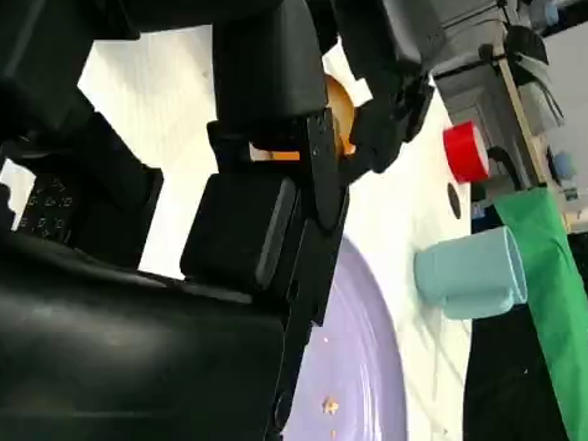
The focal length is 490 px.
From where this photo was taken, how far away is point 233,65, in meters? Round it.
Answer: Approx. 0.10 meters.
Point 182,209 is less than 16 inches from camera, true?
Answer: Yes.
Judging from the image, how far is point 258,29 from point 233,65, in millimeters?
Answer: Approx. 9 millimeters.
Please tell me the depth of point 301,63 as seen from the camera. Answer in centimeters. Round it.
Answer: Approx. 10 centimeters.
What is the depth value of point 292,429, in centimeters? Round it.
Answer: Approx. 24 centimeters.
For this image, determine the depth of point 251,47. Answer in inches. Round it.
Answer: Approx. 4 inches.
